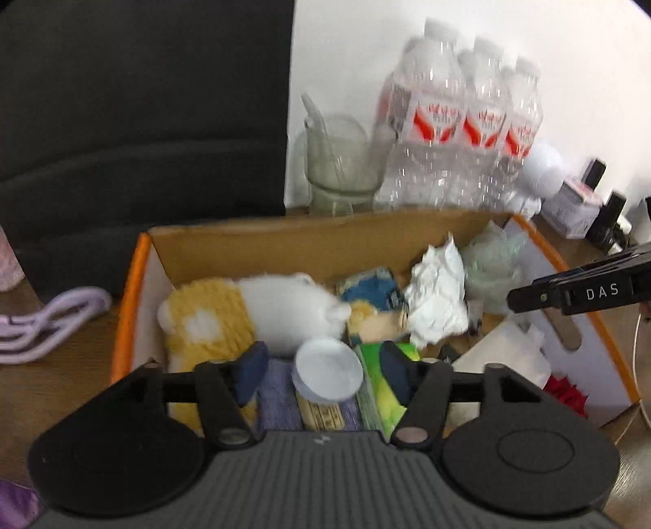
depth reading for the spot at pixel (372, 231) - 0.230 meters
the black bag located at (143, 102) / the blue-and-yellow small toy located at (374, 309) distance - 0.213 meters
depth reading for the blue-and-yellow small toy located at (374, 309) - 0.224 meters
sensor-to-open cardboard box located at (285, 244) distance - 0.215 meters
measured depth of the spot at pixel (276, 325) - 0.176 meters
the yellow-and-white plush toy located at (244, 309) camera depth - 0.172 meters
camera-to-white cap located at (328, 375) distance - 0.168 meters
